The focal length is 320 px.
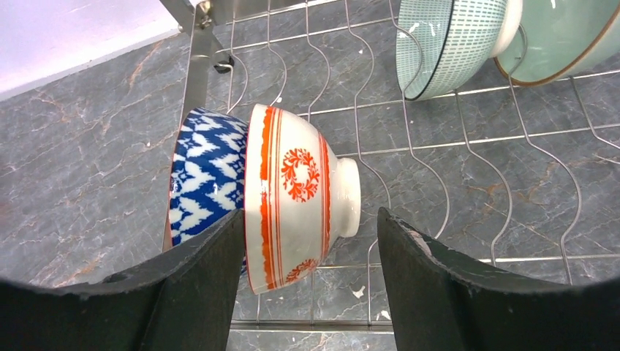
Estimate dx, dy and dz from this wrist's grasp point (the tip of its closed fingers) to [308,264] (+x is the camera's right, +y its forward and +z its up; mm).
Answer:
(-1, 14, -27)

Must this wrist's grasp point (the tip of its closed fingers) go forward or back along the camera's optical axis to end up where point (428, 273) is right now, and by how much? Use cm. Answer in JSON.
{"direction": "back", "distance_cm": 6.7}

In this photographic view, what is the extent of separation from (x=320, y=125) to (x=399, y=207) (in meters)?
0.11

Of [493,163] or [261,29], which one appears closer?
[493,163]

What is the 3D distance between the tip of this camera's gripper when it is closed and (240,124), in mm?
63

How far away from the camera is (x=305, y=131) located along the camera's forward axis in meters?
0.16

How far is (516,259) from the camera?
9.07 inches

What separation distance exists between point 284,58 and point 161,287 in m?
0.32

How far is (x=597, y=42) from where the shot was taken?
0.572 ft

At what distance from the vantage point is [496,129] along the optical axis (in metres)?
0.27

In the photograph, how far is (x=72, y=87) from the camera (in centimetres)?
42.1

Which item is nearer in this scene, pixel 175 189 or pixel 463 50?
pixel 175 189

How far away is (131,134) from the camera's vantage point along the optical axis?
36.6 cm

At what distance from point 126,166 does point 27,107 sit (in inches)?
8.51

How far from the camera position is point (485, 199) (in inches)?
9.81

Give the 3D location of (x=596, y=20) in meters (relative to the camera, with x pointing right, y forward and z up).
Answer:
(0.172, 0.191, 0.095)

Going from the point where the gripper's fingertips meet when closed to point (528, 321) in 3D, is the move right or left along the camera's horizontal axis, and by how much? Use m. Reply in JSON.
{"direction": "right", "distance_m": 0.035}

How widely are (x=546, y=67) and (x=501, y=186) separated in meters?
0.09

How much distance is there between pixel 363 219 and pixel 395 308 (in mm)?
153

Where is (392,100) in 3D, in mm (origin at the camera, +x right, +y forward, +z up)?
(73, 298, 72)

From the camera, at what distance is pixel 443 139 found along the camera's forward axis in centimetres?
27.3

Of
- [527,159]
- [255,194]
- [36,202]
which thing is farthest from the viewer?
[36,202]

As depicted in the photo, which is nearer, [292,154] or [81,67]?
[292,154]

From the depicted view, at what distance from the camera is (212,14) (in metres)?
0.31

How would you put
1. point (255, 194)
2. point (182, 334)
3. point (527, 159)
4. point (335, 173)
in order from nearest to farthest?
point (182, 334)
point (255, 194)
point (335, 173)
point (527, 159)

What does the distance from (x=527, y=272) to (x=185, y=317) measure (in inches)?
9.44

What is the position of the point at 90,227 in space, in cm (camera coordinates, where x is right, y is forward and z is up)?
(-24.1, 33.6, -5.4)
